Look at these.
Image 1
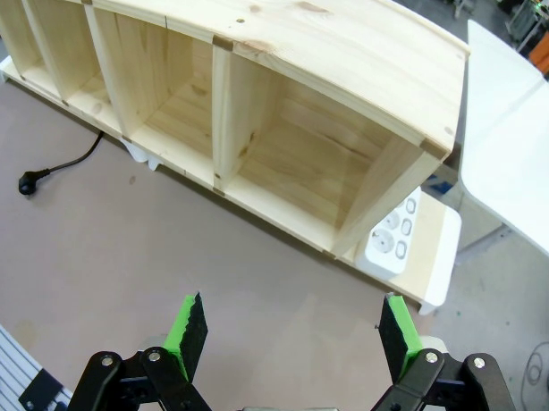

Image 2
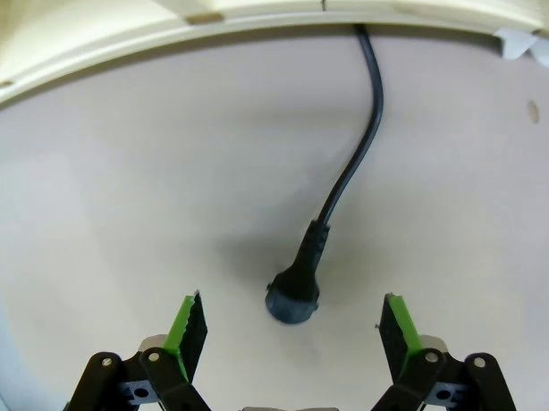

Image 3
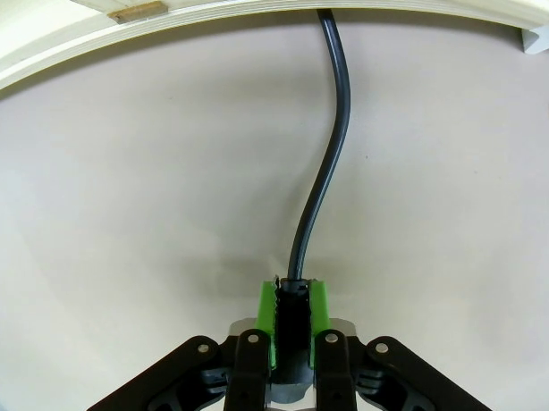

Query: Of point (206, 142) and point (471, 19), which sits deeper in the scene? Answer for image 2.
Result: point (206, 142)
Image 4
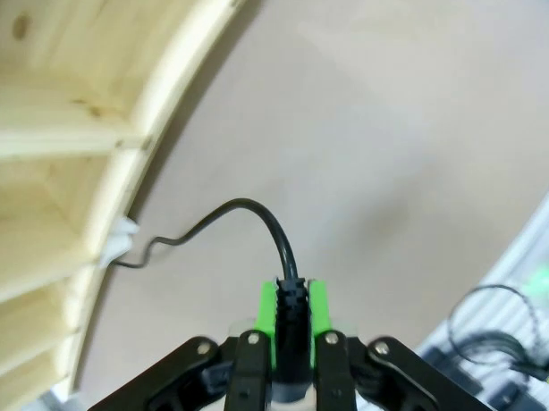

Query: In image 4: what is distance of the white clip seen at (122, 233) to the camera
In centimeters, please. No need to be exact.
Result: around 45 cm
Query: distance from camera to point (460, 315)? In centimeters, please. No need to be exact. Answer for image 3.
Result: around 18 cm
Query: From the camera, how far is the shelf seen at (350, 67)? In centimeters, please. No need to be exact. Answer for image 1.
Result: around 25 cm
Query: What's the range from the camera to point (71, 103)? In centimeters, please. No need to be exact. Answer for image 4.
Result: around 30 cm
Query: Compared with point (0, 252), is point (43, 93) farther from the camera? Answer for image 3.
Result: no
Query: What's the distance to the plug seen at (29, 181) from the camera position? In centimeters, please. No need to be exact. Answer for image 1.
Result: around 46 cm
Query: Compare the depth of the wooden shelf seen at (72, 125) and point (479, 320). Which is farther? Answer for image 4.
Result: point (479, 320)
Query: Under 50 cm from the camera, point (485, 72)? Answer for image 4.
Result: yes
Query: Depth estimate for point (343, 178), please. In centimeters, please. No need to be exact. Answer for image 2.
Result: around 20 cm
